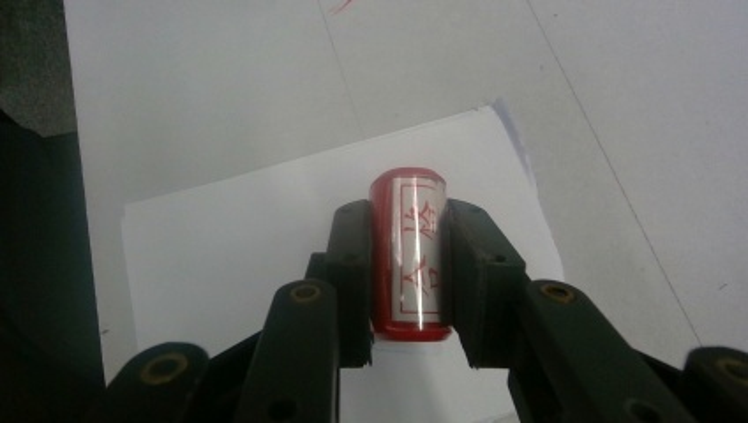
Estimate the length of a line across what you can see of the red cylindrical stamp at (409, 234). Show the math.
Physical span ≈ 4.1 cm
Edges: (408, 168), (411, 339)
Span in pixels = √((411 - 408)² + (339 - 168)²) = 171 px
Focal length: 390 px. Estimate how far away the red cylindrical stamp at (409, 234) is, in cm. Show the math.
Distance from the camera = focal length · physical span / span in pixels = 390 · 4.1 / 171 = 9.4 cm
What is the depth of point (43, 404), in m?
0.143
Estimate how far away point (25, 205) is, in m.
0.182
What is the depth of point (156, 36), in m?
0.161
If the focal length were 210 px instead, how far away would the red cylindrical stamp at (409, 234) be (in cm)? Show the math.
Distance from the camera = focal length · physical span / span in pixels = 210 · 4.1 / 171 = 5.0 cm
